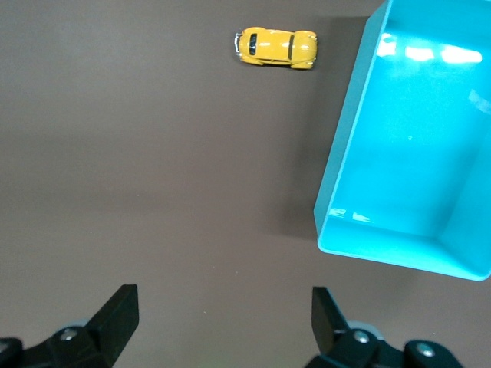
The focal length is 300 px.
- longest side of the yellow beetle car: 112 mm.
- farther target (the turquoise bin, the yellow beetle car): The turquoise bin.
